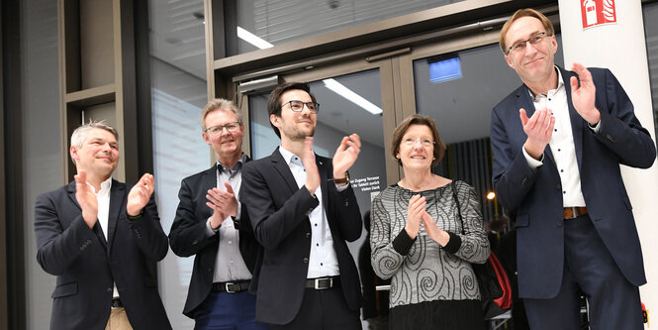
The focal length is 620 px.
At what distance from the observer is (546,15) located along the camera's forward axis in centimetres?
355

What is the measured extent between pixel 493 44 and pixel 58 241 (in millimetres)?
2632

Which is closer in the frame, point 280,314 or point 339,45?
point 280,314

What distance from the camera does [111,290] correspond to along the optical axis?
10.3 ft

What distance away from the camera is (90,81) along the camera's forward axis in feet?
16.1

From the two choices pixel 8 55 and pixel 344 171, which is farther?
pixel 8 55

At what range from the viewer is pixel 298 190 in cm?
285

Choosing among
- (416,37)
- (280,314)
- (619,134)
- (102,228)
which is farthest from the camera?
(416,37)

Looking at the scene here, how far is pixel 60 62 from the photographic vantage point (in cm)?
486

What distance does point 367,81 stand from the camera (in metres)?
4.05

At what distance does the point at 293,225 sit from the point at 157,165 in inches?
89.2

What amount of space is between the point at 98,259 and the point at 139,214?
13.4 inches

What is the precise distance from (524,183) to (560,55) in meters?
1.43

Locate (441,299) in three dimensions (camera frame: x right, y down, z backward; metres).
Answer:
(0.49, 0.58, -2.69)

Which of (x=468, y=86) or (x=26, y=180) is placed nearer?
(x=468, y=86)

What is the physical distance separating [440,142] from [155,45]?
2677 mm

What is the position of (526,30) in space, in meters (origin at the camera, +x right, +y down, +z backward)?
(0.81, -0.55, -2.54)

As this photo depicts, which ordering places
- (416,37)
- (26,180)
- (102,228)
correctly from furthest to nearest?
(26,180) → (416,37) → (102,228)

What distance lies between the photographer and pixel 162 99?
4.75 m

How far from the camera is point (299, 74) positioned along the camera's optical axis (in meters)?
4.29

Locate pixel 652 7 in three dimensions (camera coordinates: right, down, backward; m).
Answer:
(1.75, -0.85, -3.35)

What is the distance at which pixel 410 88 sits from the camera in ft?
12.7

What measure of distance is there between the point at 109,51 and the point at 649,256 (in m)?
4.04
